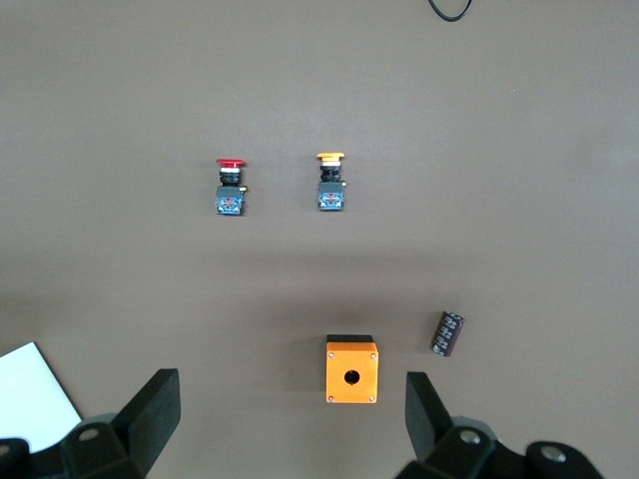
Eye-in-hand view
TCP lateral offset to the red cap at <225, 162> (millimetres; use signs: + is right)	-119
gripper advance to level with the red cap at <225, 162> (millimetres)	386
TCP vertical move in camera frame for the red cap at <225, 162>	up
